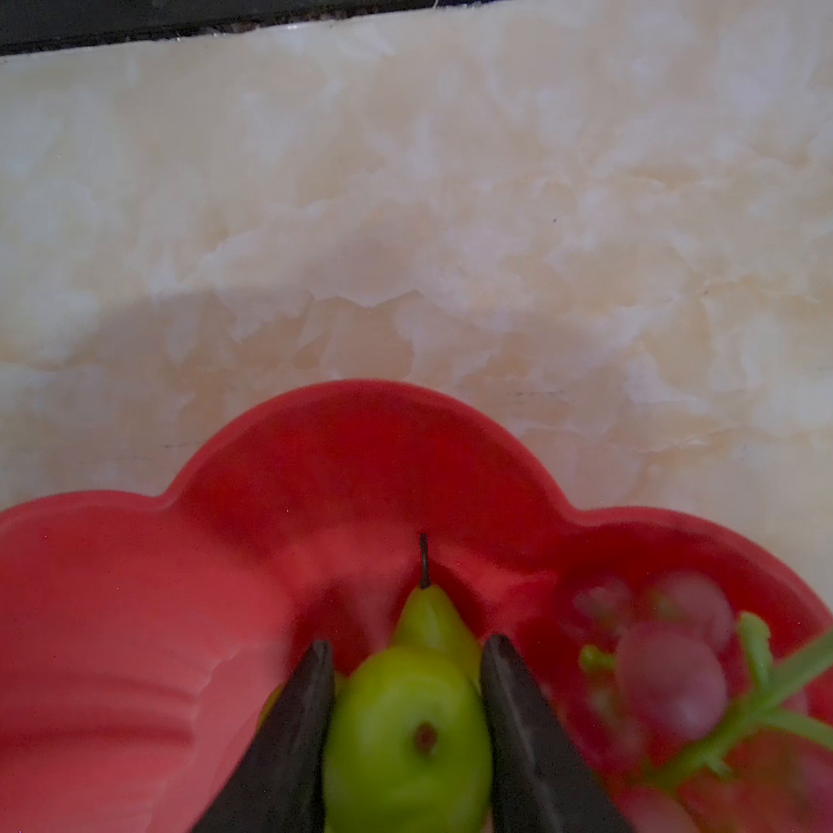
Guess how far the red scalloped fruit bowl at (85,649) is from the lens. Answer in a sentence.
It's about 11.6cm away.
How far apart sideways are the gripper tips and the red scalloped fruit bowl, and in what direction? Tell me briefly.
Just about 7.9cm to the left.
